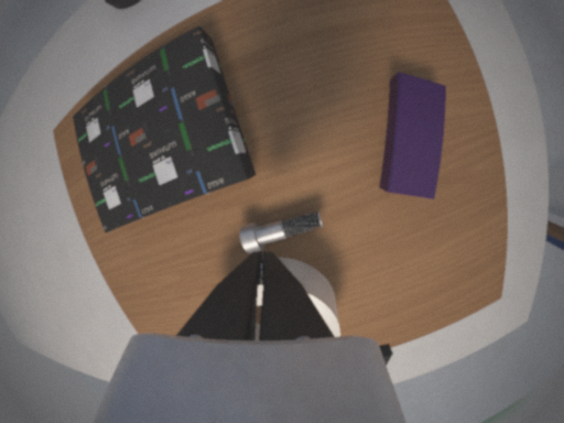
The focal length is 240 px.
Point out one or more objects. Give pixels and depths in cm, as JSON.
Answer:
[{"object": "bolt", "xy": [277, 230], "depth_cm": 19.2}, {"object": "box", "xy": [161, 133], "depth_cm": 17.0}, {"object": "block", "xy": [413, 136], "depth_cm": 15.6}]

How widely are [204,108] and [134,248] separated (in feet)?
0.60

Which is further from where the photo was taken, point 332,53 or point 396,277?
point 396,277

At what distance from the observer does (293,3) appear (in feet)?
0.52

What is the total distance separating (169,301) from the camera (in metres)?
0.25

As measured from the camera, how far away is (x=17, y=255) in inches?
12.04

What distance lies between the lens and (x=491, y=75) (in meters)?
0.15

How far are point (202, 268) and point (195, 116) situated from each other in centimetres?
15.0

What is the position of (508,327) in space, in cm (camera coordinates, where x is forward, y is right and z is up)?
(21.8, 35.4, -18.2)

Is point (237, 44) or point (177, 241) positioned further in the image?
point (177, 241)

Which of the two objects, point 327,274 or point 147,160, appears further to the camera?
point 327,274

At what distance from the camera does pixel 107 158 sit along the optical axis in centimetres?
18.0

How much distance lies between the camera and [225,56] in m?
0.18

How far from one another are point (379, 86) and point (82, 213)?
37.1 centimetres

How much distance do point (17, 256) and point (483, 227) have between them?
86.7 centimetres

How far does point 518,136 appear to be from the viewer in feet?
0.52

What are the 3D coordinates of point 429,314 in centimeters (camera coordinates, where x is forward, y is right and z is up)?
(22.1, 17.0, -11.9)

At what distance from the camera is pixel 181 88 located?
15.9 cm
